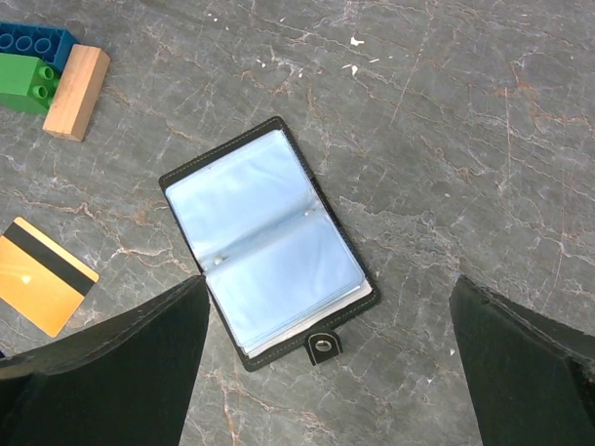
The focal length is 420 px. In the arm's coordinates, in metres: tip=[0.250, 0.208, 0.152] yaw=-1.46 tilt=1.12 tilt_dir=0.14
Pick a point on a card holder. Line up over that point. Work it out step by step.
Card holder: pixel (291, 283)
Going straight down, the gripper lands at: (341, 306)
Error right in the picture ≈ -0.035 m
Error up in the picture ≈ 0.015 m
Picture right, in the arm's axes = (cos(yaw), sin(yaw)) = (cos(-1.46), sin(-1.46)) = (0.111, -0.994)
Picture up, in the arm's axes = (-sin(yaw), cos(yaw)) = (0.994, 0.111)
Move = error right × picture right + error up × picture up = -0.035 × (0.111, -0.994) + 0.015 × (0.994, 0.111) = (0.011, 0.036) m
New position = tip + move = (0.250, 0.208) + (0.011, 0.036) = (0.261, 0.244) m
Length of the move = √(0.011² + 0.036²) = 0.038 m
Lined up before moving (within 0.02 m)? 0.038 ≥ 0.02, so no
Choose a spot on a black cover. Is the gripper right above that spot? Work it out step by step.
Black cover: pixel (273, 124)
Going straight down, the gripper lands at: (341, 306)
Error right in the picture ≈ -0.051 m
Error up in the picture ≈ 0.136 m
Picture right, in the arm's axes = (cos(yaw), sin(yaw)) = (cos(-1.46), sin(-1.46)) = (0.111, -0.994)
Picture up, in the arm's axes = (-sin(yaw), cos(yaw)) = (0.994, 0.111)
Move = error right × picture right + error up × picture up = -0.051 × (0.111, -0.994) + 0.136 × (0.994, 0.111) = (0.130, 0.066) m
New position = tip + move = (0.250, 0.208) + (0.130, 0.066) = (0.380, 0.274) m
Length of the move = √(0.130² + 0.066²) = 0.146 m
Lined up (within 0.02 m)? 0.146 ≥ 0.02, so no
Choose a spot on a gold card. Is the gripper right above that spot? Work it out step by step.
Gold card: pixel (29, 270)
Going straight down, the gripper lands at: (341, 306)
Error right in the picture ≈ -0.232 m
Error up in the picture ≈ 0.027 m
Picture right, in the arm's axes = (cos(yaw), sin(yaw)) = (cos(-1.46), sin(-1.46)) = (0.111, -0.994)
Picture up, in the arm's axes = (-sin(yaw), cos(yaw)) = (0.994, 0.111)
Move = error right × picture right + error up × picture up = -0.232 × (0.111, -0.994) + 0.027 × (0.994, 0.111) = (0.001, 0.234) m
New position = tip + move = (0.250, 0.208) + (0.001, 0.234) = (0.251, 0.442) m
Length of the move = √(0.001² + 0.234²) = 0.234 m
Lined up (within 0.02 m)? 0.234 ≥ 0.02, so no
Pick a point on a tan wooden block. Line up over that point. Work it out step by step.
Tan wooden block: pixel (84, 73)
Going straight down, the gripper lands at: (341, 306)
Error right in the picture ≈ -0.201 m
Error up in the picture ≈ 0.178 m
Picture right, in the arm's axes = (cos(yaw), sin(yaw)) = (cos(-1.46), sin(-1.46)) = (0.111, -0.994)
Picture up, in the arm's axes = (-sin(yaw), cos(yaw)) = (0.994, 0.111)
Move = error right × picture right + error up × picture up = -0.201 × (0.111, -0.994) + 0.178 × (0.994, 0.111) = (0.155, 0.220) m
New position = tip + move = (0.250, 0.208) + (0.155, 0.220) = (0.405, 0.428) m
Length of the move = √(0.155² + 0.220²) = 0.269 m
Lined up before moving (within 0.02 m)? 0.269 ≥ 0.02, so no
